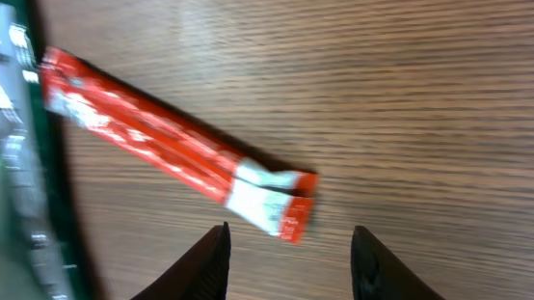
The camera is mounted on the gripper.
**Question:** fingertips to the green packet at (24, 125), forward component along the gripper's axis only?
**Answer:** 0.077m

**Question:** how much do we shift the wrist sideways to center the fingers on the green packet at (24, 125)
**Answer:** left: 0.142m

